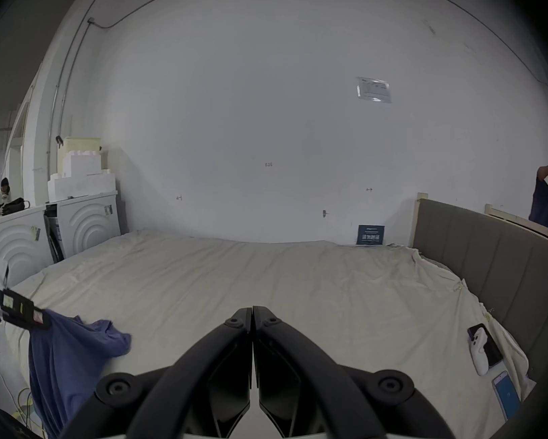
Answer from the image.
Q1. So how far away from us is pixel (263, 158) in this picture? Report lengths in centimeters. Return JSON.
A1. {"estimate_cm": 110.4}

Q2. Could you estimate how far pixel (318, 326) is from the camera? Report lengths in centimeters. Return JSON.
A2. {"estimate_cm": 44.5}

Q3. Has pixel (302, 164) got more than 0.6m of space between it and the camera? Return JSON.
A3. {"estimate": true}

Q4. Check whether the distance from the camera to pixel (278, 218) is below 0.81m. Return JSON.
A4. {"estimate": false}

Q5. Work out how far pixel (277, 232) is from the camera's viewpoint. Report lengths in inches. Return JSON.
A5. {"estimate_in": 46.4}

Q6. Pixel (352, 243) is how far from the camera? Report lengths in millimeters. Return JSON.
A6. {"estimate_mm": 1128}

